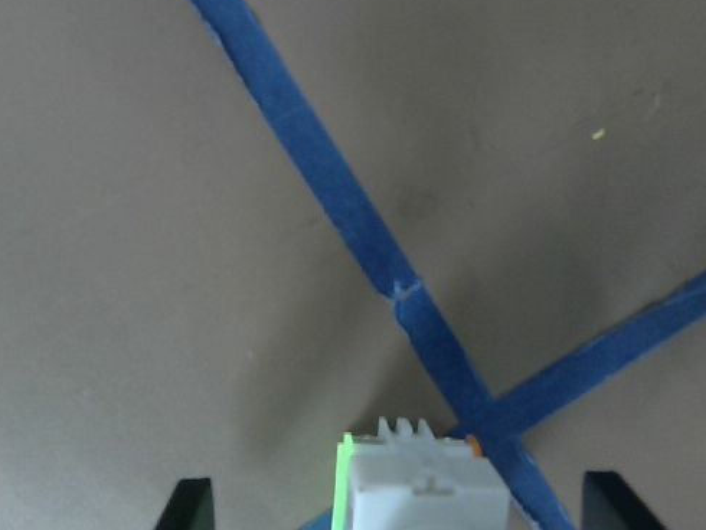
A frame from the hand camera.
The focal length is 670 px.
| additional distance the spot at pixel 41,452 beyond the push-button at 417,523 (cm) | 2.7 |
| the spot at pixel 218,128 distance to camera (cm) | 14.6 |
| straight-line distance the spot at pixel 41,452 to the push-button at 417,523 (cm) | 8.8 |
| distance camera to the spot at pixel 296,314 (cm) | 15.4 |
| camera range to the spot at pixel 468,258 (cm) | 15.6 |
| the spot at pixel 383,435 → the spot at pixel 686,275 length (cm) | 8.2 |
